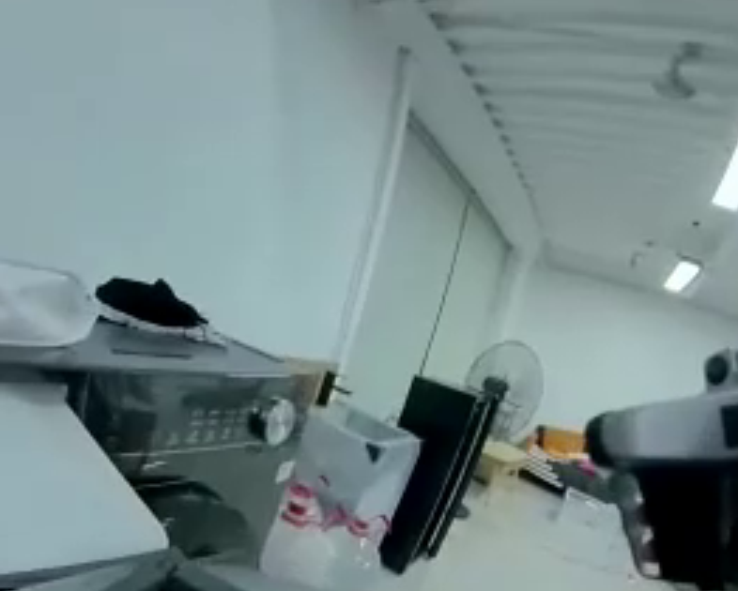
Input: Depth-wise, the surface at x=133, y=237 or the surface at x=384, y=370: which comes first?
(A) the surface at x=133, y=237
(B) the surface at x=384, y=370
Output: A
Input: Which is closer: the surface at x=457, y=434, the surface at x=246, y=181?
(A) the surface at x=246, y=181
(B) the surface at x=457, y=434
Output: A
Input: Please tell me the depth of the surface at x=499, y=195 as seen from the camera.
(A) 14 ft
(B) 9 ft
Output: A
